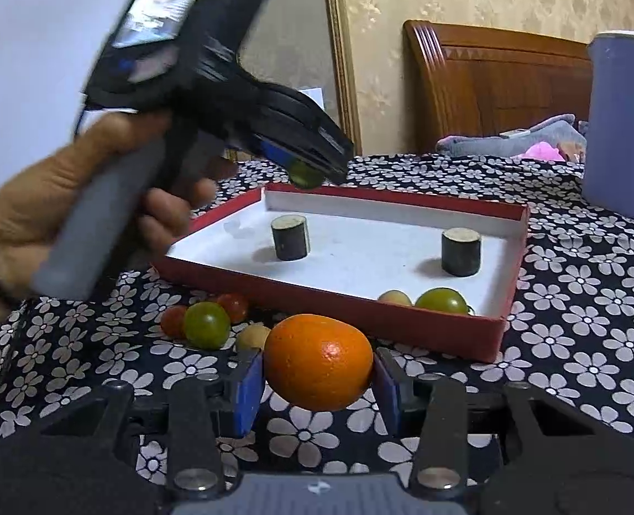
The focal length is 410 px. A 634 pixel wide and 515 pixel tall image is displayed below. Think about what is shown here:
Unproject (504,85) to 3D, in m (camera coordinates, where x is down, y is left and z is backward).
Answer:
(-0.618, -0.673, -1.288)

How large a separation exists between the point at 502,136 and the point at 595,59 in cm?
92.8

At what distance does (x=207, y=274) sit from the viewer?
1.082 ft

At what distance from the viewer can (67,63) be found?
3.022 feet

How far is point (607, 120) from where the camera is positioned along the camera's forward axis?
1.305 feet

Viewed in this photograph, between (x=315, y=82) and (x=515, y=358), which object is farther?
(x=315, y=82)

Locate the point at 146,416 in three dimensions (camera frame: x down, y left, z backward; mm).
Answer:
(35, 38, -81)

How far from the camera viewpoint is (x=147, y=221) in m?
0.188

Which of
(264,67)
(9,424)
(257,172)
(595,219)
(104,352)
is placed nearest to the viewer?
(9,424)

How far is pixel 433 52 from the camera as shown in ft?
3.898

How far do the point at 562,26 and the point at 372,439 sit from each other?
199.8 centimetres

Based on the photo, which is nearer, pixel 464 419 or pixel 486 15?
pixel 464 419

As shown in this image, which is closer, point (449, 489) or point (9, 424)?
point (449, 489)

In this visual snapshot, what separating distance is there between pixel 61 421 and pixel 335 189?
1.356 feet

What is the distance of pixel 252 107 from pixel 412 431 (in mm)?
160

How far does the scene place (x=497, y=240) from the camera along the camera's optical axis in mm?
365

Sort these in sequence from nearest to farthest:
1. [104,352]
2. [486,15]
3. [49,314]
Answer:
1. [104,352]
2. [49,314]
3. [486,15]

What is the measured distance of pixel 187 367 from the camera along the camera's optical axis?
25.1 centimetres

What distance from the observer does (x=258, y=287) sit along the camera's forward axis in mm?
301

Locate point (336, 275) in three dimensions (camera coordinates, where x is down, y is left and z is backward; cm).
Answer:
(1.5, -1.7, -35.2)

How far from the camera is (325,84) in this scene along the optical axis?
1.158 meters

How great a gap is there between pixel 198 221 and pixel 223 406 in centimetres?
36.2

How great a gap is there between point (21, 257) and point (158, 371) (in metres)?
0.119
